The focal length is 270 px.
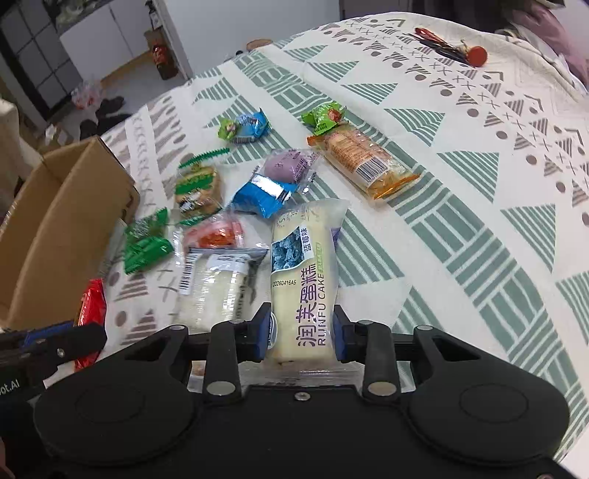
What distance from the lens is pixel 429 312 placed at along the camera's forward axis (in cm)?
16.8

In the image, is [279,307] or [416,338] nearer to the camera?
[416,338]

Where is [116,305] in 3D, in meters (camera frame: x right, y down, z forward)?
(-0.178, 0.060, 0.213)

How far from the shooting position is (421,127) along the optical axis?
0.257 meters

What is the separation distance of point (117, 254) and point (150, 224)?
66 millimetres

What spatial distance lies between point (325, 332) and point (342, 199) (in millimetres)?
132

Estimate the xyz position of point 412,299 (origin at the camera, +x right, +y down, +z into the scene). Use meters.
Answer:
(0.075, 0.039, 0.175)

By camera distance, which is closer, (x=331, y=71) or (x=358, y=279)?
(x=358, y=279)

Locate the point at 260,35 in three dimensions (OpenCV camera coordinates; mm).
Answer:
(-221, -1075, 1120)

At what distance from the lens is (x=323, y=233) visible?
157 millimetres

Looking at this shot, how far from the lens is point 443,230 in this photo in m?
0.196

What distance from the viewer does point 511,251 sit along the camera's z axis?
175mm

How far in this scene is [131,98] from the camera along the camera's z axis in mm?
1350

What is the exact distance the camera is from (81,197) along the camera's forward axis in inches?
7.40

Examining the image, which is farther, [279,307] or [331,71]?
[331,71]

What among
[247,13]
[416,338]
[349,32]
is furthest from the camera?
[247,13]

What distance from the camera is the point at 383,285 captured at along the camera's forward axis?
0.184 meters

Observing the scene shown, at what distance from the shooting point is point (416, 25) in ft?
1.316

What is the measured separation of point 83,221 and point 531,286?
15.14 inches

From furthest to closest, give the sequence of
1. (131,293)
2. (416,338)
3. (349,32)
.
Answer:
(349,32) > (131,293) > (416,338)

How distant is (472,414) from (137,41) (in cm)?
267.4

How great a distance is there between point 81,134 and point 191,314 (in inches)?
69.49

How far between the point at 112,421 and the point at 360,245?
0.618 ft
